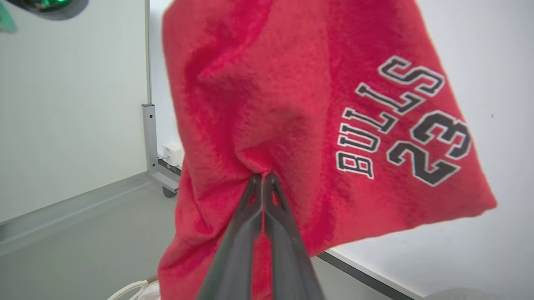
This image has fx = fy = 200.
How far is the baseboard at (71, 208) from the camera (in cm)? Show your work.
Physical size ≈ 9.0 cm
Edges: (67, 199), (77, 222)
Apparent size = √((77 - 67)² + (222 - 199)²) = 25 px
Distance from the camera = focal length × physical size / apparent size = 200 × 9.0 / 25 = 72.0 cm
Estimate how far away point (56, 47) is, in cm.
53.7
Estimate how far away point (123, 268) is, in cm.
59.9
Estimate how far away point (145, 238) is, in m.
0.703
